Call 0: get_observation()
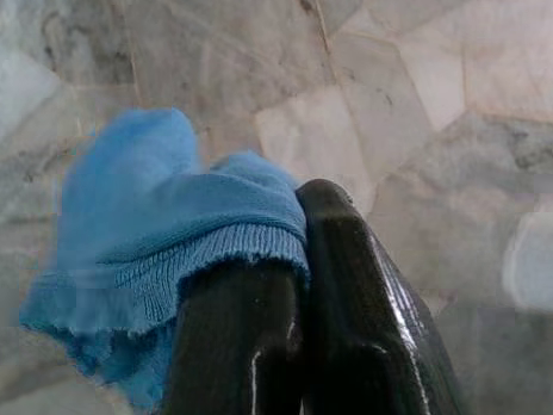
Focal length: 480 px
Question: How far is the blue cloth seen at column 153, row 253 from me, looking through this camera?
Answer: roughly 7.9 centimeters

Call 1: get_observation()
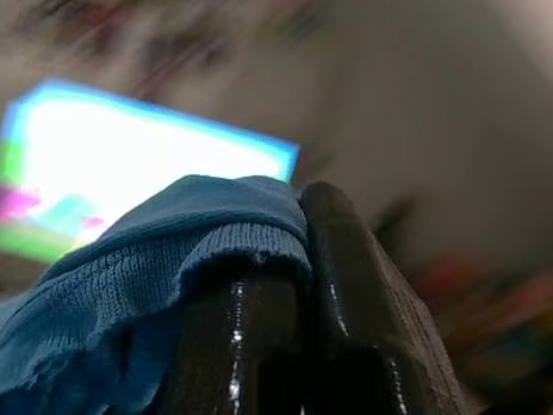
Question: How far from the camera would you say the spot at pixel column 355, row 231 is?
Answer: roughly 7.5 centimeters

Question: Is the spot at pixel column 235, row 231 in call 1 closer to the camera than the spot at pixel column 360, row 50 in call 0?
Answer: yes

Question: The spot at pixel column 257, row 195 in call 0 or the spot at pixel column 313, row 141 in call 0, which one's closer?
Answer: the spot at pixel column 257, row 195 in call 0

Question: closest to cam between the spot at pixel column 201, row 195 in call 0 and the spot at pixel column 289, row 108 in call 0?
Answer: the spot at pixel column 201, row 195 in call 0

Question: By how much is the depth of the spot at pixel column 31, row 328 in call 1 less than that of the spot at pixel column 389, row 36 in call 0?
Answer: 73.3 centimeters

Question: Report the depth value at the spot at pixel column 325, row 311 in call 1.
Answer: roughly 6.3 centimeters

